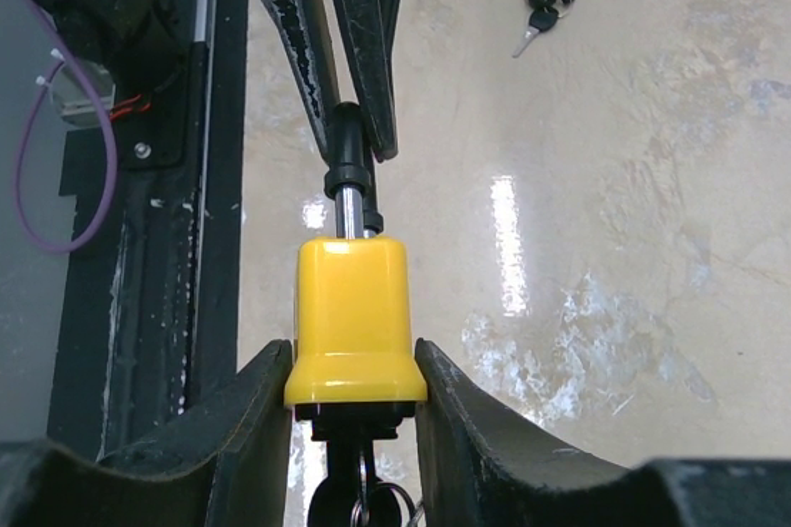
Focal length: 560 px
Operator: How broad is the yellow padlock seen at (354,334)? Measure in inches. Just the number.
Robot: 0.9
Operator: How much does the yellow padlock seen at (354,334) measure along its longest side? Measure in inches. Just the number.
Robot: 1.3
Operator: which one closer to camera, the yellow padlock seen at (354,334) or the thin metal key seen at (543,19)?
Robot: yellow padlock
